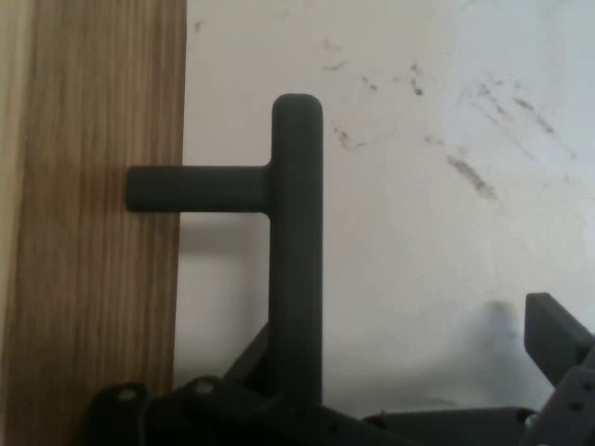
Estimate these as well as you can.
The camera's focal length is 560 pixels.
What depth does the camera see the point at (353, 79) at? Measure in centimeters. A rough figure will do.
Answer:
Roughly 23cm.
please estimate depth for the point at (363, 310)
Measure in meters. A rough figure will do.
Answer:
About 0.22m from the camera.
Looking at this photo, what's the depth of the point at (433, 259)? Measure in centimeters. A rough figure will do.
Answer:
Looks like 22cm.
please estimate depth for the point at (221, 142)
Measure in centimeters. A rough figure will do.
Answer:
Around 23cm.
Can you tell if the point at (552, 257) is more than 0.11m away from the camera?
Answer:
Yes
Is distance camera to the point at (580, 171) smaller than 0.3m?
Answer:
Yes
